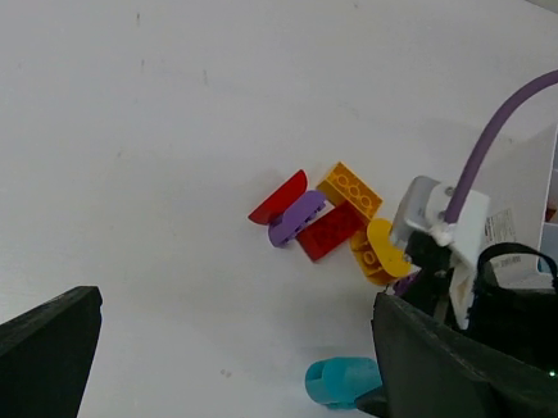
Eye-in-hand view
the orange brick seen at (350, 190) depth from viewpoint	0.521m
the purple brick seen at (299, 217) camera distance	0.465m
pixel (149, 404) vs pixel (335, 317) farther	pixel (335, 317)
